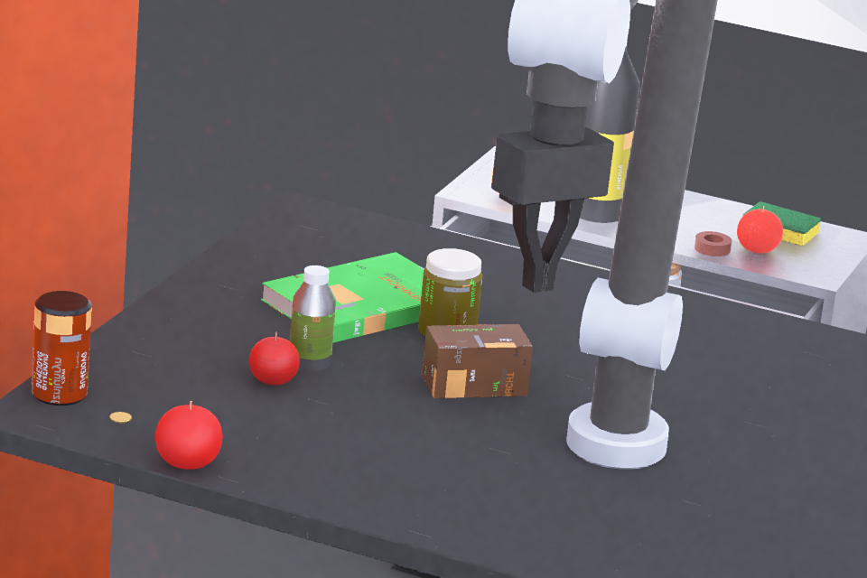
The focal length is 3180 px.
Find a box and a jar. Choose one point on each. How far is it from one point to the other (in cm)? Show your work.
Box: at (477, 360), depth ≈ 382.8 cm
Jar: at (450, 289), depth ≈ 394.3 cm
Difference across the image ≈ 9.2 cm
Depth difference = 394.3 − 382.8 = 11.5 cm
Distance = √(difference across the image² + depth difference²) = √(9.2² + 11.5²) = 14.7 cm
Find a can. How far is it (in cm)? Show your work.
Position in the image: (60, 348)
Edges: (59, 405), (63, 291)
Apparent size = √((63 − 59)² + (405 − 291)²) = 114 px
Real size ≈ 13.3 cm
Distance from the camera = focal length × real size / apparent size = 3180 × 13.3 / 114 = 371.0 cm
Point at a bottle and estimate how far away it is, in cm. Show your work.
Position in the image: (313, 320)
Edges: (309, 369), (316, 266)
Apparent size = √((316 − 309)² + (369 − 266)²) = 103 px
Real size ≈ 12.9 cm
Distance from the camera = focal length × real size / apparent size = 3180 × 12.9 / 103 = 398.3 cm
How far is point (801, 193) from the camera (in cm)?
713.8
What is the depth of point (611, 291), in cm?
366.8
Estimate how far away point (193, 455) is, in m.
3.58
